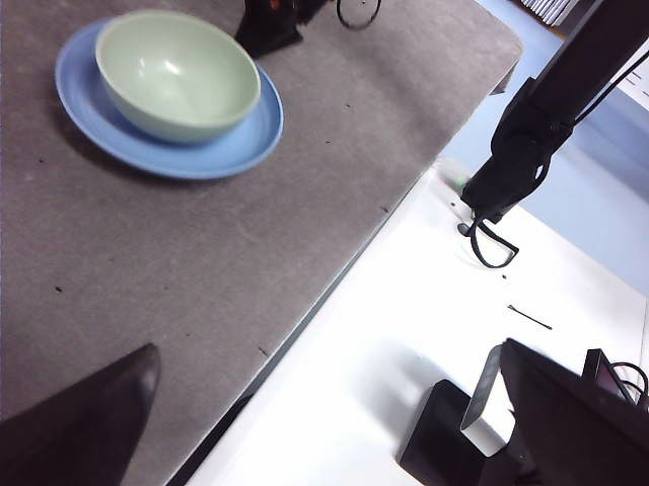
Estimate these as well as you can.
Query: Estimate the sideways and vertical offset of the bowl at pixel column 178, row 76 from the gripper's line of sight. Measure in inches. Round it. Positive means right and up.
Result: [-6, 3]
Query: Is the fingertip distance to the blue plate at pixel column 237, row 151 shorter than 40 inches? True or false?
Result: true
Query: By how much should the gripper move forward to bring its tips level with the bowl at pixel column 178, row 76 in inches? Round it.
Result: 16
